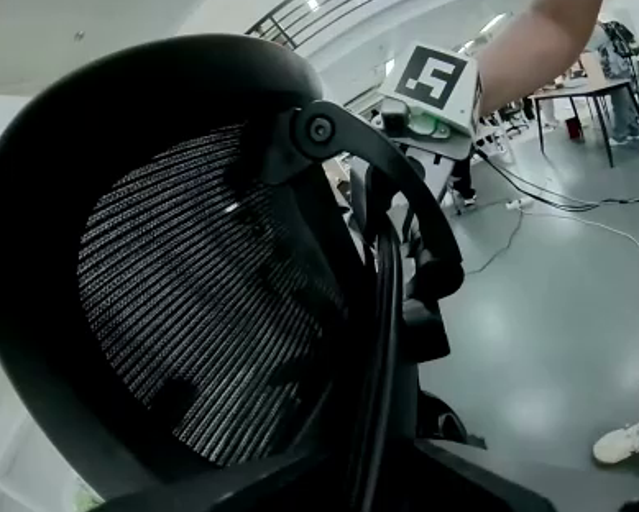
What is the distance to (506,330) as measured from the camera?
1026mm

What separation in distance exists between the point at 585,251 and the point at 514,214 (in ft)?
2.742

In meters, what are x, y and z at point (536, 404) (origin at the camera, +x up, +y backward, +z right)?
(-0.574, -0.646, 0.878)

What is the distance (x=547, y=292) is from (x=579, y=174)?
5.230ft

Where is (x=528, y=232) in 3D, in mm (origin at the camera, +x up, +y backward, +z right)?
(257, -1486, 1528)

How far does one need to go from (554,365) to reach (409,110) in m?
1.199

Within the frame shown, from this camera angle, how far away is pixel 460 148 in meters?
0.222

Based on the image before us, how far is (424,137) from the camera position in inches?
9.35

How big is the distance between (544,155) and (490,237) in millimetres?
1799

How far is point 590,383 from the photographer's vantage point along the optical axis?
530 millimetres

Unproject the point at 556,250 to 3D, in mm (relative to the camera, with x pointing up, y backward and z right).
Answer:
(120, -1172, 1482)

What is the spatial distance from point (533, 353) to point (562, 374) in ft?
0.600

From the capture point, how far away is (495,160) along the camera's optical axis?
309.5 centimetres

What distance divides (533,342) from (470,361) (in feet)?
1.104

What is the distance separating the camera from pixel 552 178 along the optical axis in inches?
70.68

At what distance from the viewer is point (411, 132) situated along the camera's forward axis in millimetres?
242

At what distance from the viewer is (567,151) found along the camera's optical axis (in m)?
1.984

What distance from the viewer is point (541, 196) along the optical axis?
171.0cm
